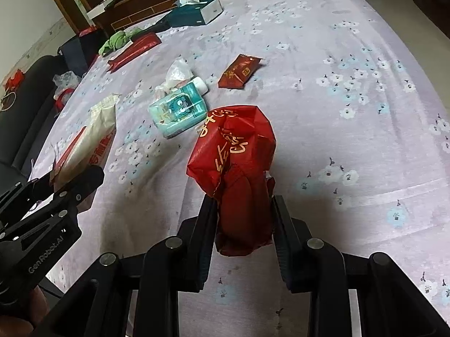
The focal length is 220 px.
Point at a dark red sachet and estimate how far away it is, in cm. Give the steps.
Pixel: (240, 70)
Edges: (229, 65), (248, 80)
Apparent size = sqrt((248 - 229)^2 + (80 - 65)^2) = 24 px
Actual size: about 3.9 cm
Depth = focal length * actual size / apparent size = 220 * 3.9 / 24 = 35.8 cm
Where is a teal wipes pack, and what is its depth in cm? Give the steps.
Pixel: (179, 110)
Edges: (154, 124), (202, 97)
Apparent size = sqrt((202 - 154)^2 + (124 - 97)^2) = 55 px
Actual size: about 8.1 cm
Depth = focal length * actual size / apparent size = 220 * 8.1 / 55 = 32.4 cm
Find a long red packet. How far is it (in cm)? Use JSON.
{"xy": [136, 47], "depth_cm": 55.2}
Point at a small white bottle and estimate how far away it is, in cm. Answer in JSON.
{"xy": [199, 83], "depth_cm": 34.0}
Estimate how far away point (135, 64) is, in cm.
51.8
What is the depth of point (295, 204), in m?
0.217
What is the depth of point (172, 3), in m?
0.997
